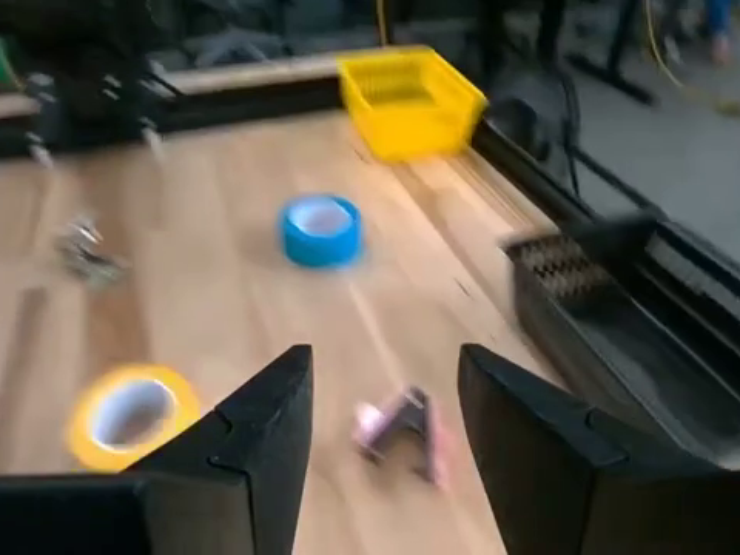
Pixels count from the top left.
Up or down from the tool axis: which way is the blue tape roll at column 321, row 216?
down
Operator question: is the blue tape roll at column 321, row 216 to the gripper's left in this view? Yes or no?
yes
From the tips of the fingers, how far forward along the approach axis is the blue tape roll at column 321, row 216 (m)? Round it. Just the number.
0.28
